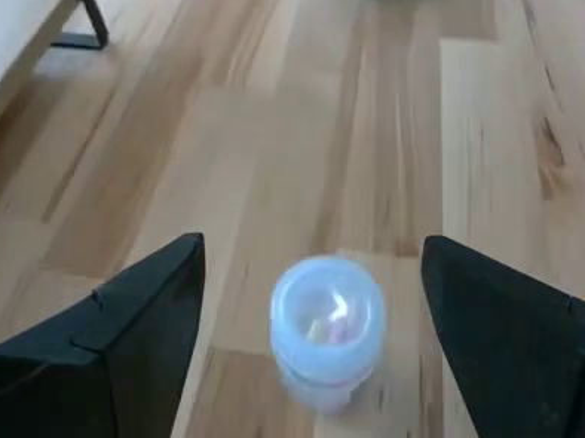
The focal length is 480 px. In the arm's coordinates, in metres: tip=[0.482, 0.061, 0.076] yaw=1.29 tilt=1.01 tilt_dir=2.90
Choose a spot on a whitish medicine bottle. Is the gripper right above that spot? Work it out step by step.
Whitish medicine bottle: at (327, 327)
Going straight down, the gripper lands at: (323, 308)
Error right in the image ≈ 0.001 m
Error up in the image ≈ -0.004 m
Image right, in the arm's axes = (cos(yaw), sin(yaw)) = (cos(1.29), sin(1.29)) = (0.277, 0.961)
Image up, in the arm's axes = (-sin(yaw), cos(yaw)) = (-0.961, 0.277)
Move = error right × image right + error up × image up = 0.001 × (0.277, 0.961) + (-0.004) × (-0.961, 0.277) = (0.004, 0.000) m
Target = tip + move = (0.482, 0.061) + (0.004, 0.000) = (0.486, 0.061) m
Distance to move = √(0.004² + 0.000²) = 0.004 m
Lined up (within 0.02 m)? 0.004 < 0.02, so yes
